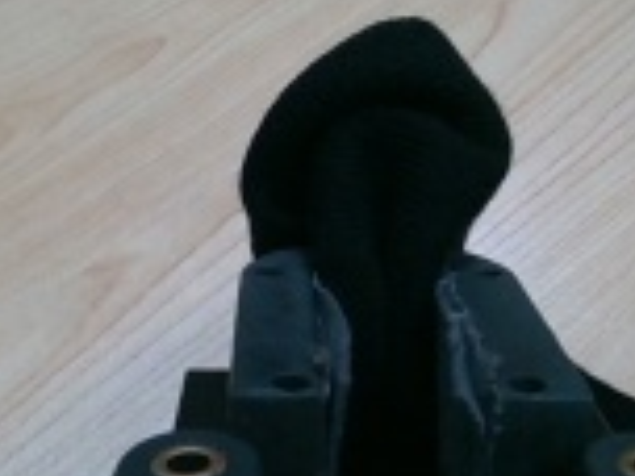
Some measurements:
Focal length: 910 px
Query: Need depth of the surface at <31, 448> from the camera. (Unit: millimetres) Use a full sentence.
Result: Seen from the camera, the surface at <31, 448> lies at a depth of 177 mm.
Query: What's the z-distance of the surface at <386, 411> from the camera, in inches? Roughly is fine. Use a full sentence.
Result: The surface at <386, 411> has a depth from the camera of 4 in.
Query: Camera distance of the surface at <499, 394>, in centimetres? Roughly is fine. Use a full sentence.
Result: Measured from the camera, the surface at <499, 394> is 8 cm away.
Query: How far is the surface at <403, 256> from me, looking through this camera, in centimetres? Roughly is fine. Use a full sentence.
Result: The estimated depth of the surface at <403, 256> from the camera is 11 cm.
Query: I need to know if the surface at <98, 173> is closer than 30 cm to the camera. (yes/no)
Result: Yes
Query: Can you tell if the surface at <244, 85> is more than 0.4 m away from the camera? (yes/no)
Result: No
